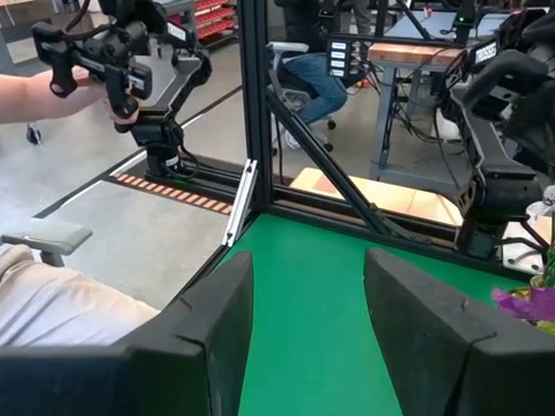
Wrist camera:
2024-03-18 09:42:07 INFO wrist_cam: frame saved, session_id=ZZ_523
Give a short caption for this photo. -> Robot arms around a green work surface
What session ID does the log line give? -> The session ID in the log line is ZZ_523.
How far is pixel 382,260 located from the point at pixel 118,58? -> Approx. 577 mm.
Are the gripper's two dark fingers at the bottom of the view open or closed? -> Open
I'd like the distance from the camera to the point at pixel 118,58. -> Approx. 549 mm.
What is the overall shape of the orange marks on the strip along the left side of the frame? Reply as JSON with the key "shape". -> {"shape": "slanted stripes"}
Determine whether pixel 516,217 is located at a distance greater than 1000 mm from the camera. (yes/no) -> No.
